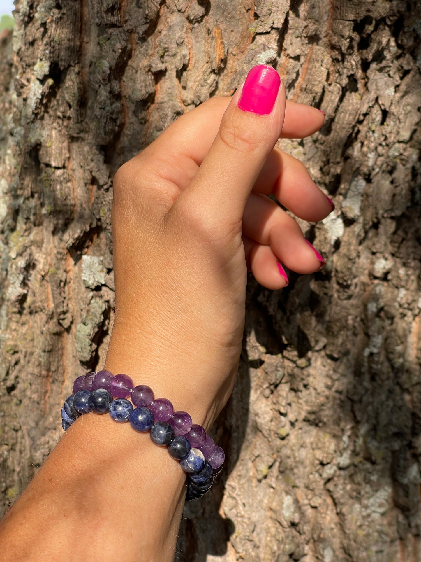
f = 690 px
- If you measured the beaded bracelet at 149,420 with a tape, what would you get along its longest side? Tell me briefly.
- Measured along its longest side, the beaded bracelet at 149,420 is about 2.4 inches.
